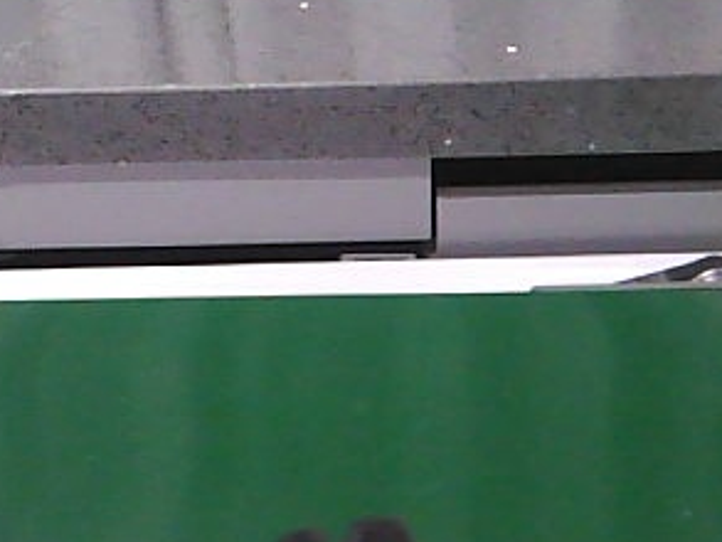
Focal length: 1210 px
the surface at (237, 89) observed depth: 58 cm
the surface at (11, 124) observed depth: 59 cm
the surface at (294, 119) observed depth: 59 cm
